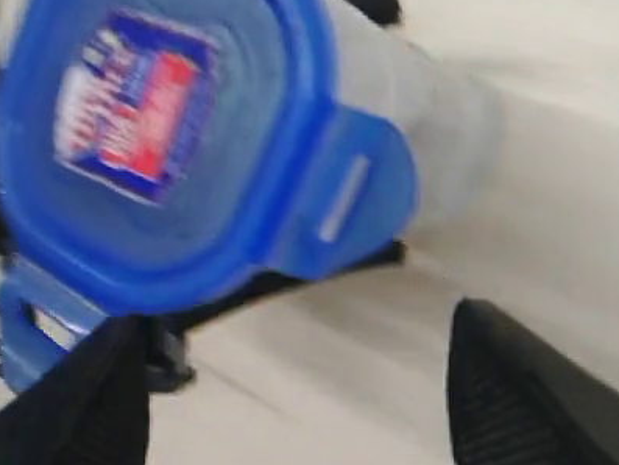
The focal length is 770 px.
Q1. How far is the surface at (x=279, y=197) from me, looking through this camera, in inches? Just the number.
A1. 5.8

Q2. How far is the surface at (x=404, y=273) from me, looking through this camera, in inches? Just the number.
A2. 12.3

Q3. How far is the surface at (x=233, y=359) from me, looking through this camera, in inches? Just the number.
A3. 13.9

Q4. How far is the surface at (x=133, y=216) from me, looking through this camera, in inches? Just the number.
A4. 6.5

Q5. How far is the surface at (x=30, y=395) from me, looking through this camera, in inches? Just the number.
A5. 3.5

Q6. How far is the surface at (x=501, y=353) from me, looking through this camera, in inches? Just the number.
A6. 3.9

